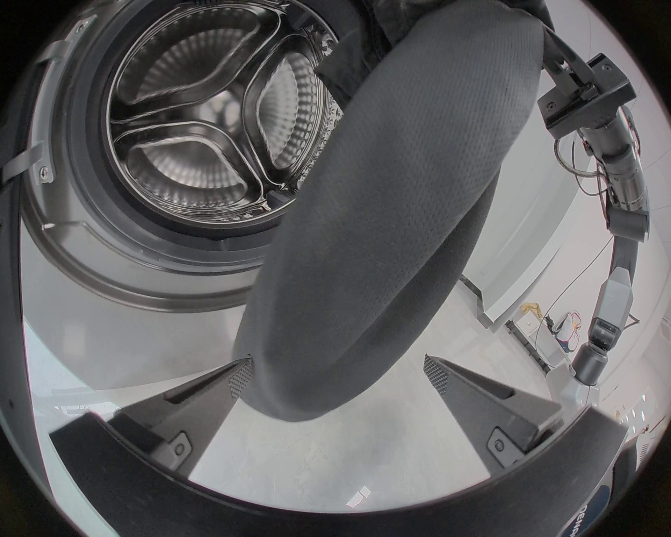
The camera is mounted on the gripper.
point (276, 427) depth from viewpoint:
12.2 inches
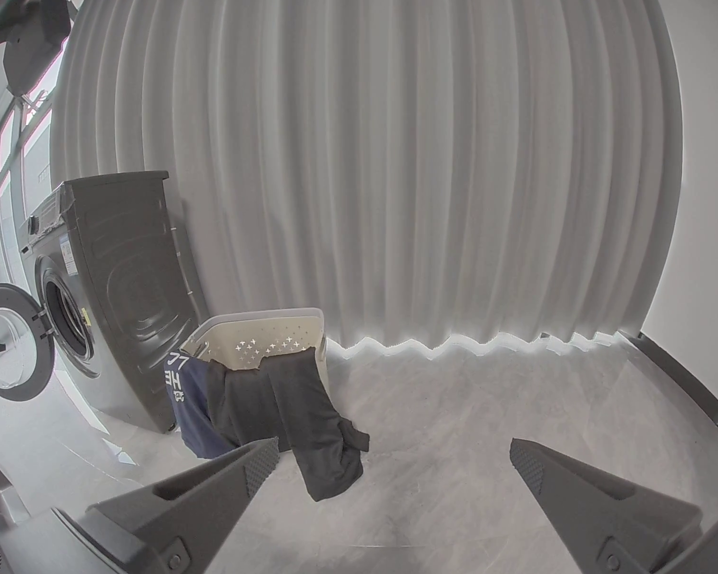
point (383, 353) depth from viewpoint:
43.5 inches
